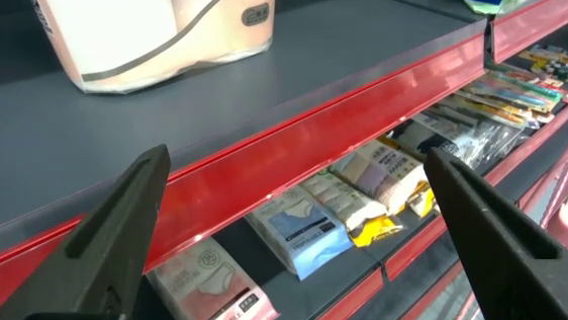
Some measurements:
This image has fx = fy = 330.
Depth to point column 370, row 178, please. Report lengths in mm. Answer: 689 mm
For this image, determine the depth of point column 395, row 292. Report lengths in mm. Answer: 903 mm
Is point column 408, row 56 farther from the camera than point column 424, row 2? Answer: No
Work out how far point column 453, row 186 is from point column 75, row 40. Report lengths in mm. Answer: 215 mm
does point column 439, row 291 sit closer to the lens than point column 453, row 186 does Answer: No
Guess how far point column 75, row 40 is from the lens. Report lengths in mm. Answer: 197 mm
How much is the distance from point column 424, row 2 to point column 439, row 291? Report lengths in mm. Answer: 858 mm
